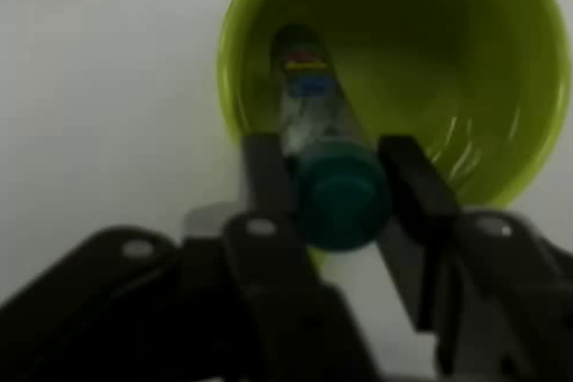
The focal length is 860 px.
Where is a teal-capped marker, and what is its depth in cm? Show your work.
Location: (343, 207)
Edges: (282, 145), (359, 129)
Span in the image = sqrt((359 - 282)**2 + (145 - 129)**2) = 79 px
True span ~ 1.5 cm
Distance = focal length * true span / span in the image = 860 * 1.5 / 79 = 16.3 cm
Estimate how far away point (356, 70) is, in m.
0.278
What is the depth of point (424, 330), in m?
0.144
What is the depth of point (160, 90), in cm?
30.3
